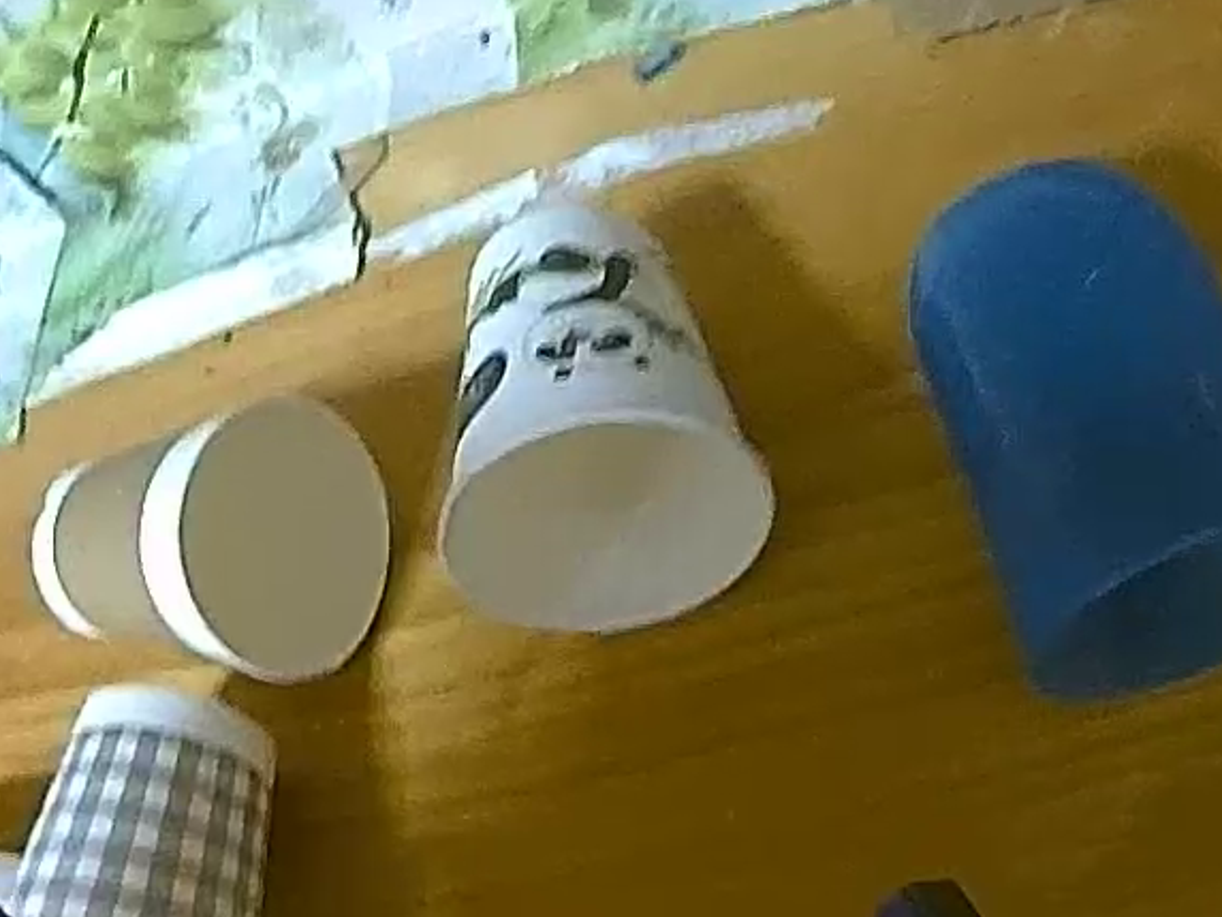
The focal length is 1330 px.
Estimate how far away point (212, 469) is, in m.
0.31
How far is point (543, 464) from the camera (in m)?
0.27
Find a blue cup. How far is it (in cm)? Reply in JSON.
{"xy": [1158, 511], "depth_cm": 20.2}
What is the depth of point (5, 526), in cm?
45.7
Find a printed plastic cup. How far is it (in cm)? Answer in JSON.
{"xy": [614, 501], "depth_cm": 28.5}
